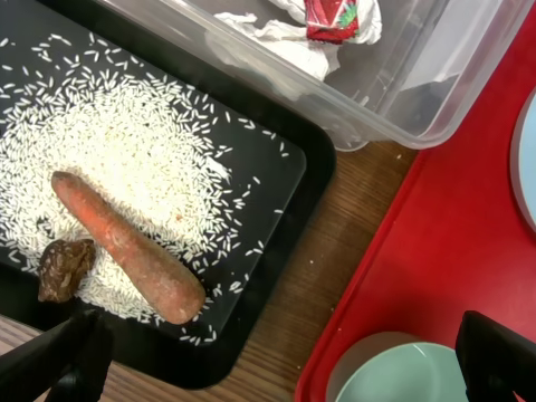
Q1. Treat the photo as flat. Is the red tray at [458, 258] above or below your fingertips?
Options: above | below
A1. above

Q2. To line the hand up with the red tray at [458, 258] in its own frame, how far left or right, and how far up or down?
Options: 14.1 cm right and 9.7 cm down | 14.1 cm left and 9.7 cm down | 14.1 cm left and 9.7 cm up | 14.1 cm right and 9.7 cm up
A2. 14.1 cm right and 9.7 cm down

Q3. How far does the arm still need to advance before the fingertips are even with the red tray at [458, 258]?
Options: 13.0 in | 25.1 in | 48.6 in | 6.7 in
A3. 6.7 in

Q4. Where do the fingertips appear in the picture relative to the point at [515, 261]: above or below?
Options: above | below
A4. below

